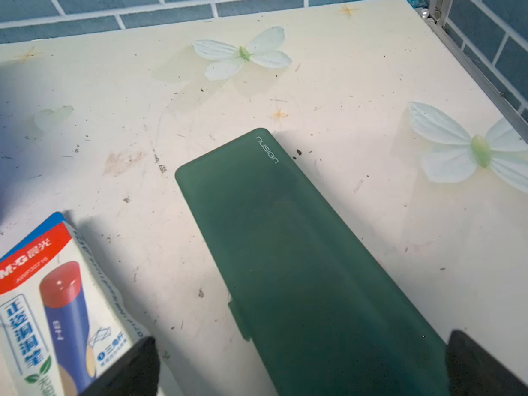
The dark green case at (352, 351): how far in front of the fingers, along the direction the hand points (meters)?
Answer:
0.022 meters
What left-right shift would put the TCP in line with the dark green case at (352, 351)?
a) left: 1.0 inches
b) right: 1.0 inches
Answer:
b
